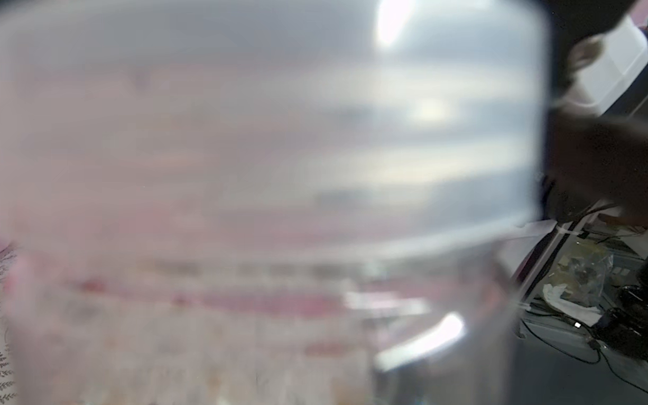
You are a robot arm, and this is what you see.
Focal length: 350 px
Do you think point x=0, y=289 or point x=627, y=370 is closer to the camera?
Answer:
Point x=0, y=289
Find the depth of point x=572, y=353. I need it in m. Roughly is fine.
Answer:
0.73 metres
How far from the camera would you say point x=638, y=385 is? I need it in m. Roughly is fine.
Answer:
0.71 metres
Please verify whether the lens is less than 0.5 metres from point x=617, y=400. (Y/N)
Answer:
N
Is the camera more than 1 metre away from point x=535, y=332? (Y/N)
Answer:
N
